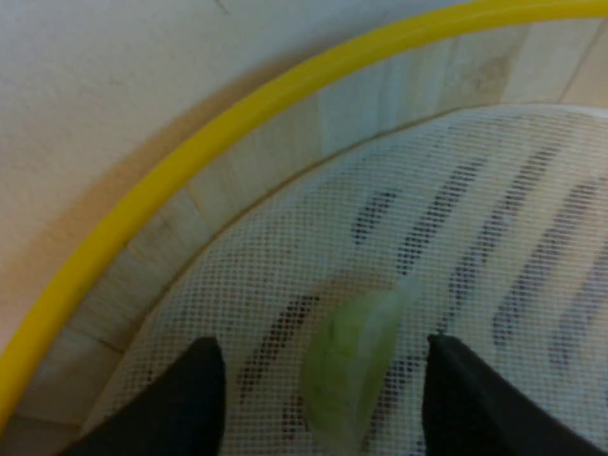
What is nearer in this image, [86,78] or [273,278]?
[86,78]

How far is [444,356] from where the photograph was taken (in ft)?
0.339

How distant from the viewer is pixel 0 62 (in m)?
0.096

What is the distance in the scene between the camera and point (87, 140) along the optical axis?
11.5 cm

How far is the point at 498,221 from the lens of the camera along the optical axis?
0.471 ft

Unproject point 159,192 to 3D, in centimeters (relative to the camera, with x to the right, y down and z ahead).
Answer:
(-2.8, -0.7, 10.9)

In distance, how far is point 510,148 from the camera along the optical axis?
150 millimetres

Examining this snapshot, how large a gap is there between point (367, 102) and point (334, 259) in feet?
0.124

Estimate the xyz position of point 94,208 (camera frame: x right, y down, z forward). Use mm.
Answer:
(-45, -4, 125)

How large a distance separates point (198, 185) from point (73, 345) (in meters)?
0.040

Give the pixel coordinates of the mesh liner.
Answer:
(538,222)

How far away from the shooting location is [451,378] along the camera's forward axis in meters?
0.098

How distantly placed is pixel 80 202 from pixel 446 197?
0.284 feet

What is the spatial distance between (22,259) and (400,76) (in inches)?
3.60

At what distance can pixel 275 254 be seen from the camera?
13.6 centimetres

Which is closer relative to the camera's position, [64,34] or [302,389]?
[64,34]

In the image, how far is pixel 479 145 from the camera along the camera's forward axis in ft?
0.492
